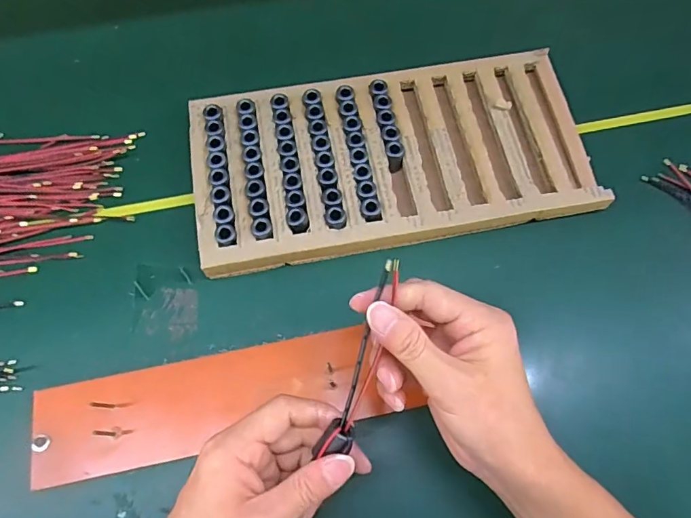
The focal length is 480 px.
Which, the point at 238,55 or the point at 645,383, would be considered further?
the point at 238,55

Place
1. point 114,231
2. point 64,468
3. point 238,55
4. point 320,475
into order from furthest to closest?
point 238,55
point 114,231
point 64,468
point 320,475

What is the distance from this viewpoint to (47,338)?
39.8 centimetres

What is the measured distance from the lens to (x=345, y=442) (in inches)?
11.58

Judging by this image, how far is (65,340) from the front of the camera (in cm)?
39.8

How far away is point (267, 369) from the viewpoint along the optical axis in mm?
378

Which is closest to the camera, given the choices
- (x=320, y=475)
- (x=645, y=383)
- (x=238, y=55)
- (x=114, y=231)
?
(x=320, y=475)

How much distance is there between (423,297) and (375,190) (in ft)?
0.49

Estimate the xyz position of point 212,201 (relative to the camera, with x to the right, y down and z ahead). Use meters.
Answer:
(-0.114, -0.049, 0.410)

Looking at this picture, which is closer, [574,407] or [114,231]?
[574,407]

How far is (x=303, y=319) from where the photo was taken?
0.41 metres

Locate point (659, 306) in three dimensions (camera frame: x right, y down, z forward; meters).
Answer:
(0.274, 0.042, 0.415)

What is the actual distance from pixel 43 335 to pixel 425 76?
417mm

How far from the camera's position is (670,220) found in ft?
1.43

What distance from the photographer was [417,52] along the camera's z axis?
64.1 centimetres

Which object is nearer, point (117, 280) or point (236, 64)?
point (117, 280)

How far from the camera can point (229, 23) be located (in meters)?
0.59

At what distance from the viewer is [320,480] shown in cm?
28.8

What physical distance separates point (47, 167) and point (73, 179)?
0.03m

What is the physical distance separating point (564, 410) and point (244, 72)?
525 millimetres

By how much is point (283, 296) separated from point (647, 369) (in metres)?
0.31

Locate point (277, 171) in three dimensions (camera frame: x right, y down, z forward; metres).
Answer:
(-0.060, -0.077, 0.418)

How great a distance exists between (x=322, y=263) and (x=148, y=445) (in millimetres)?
198
